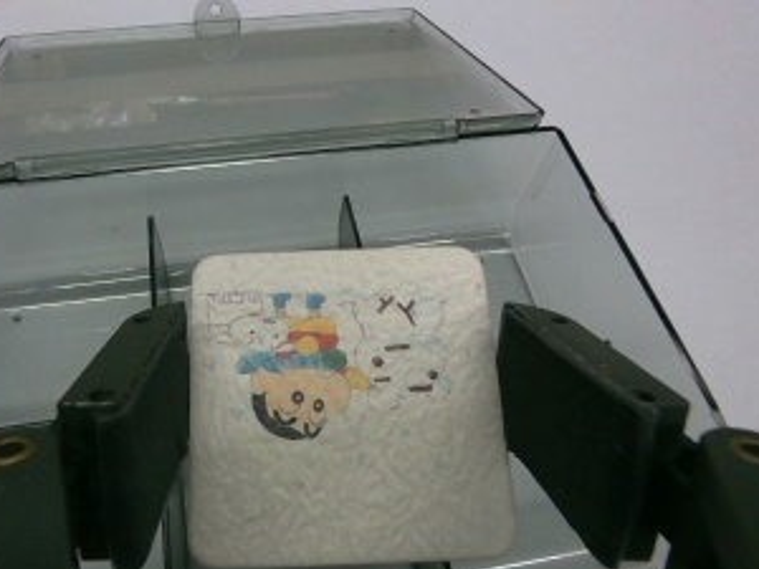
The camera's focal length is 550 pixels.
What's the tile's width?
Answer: around 5.1 centimetres
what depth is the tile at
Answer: around 8.9 centimetres
